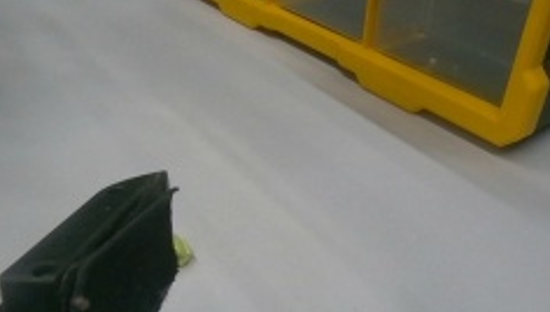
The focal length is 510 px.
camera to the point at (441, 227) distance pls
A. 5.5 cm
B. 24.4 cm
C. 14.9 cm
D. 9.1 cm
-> B
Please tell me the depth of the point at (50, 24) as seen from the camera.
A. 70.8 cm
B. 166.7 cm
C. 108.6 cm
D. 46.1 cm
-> D
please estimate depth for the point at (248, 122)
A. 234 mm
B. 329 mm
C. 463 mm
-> B
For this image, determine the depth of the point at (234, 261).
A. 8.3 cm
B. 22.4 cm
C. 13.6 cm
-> B
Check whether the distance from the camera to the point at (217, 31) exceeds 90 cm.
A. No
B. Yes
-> A
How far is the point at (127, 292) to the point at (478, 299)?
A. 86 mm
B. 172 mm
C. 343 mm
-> B
